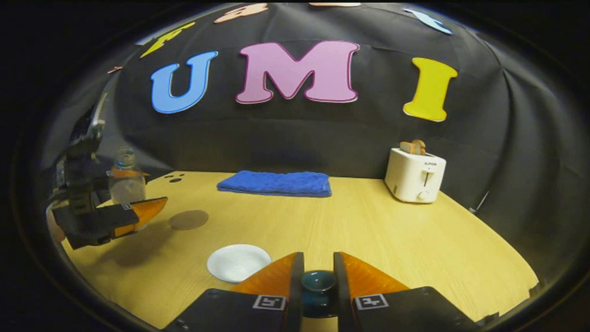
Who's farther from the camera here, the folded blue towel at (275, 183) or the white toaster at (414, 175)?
folded blue towel

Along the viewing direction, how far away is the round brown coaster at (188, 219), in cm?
33.6

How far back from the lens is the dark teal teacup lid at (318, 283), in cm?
8.8

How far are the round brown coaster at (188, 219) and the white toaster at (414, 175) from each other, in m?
0.565

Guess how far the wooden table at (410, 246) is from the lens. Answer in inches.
8.9

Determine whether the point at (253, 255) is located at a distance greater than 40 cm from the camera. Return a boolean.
false

